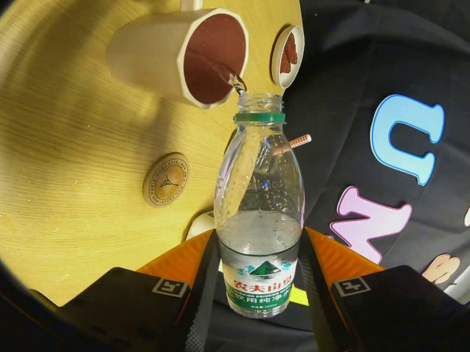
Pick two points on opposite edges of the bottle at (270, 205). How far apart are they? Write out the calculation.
Actual size ≈ 5.4 cm
Edge pixels: (214, 203), (304, 207)
Size in pixels = sqrt((304 - 214)^2 + (207 - 203)^2) = 90 px
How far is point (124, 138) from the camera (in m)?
0.188
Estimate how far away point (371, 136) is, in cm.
65.3
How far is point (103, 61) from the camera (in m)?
0.130
